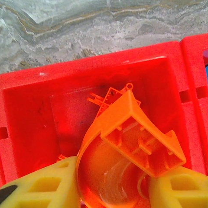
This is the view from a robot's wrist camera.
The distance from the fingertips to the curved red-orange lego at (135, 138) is 32 mm.
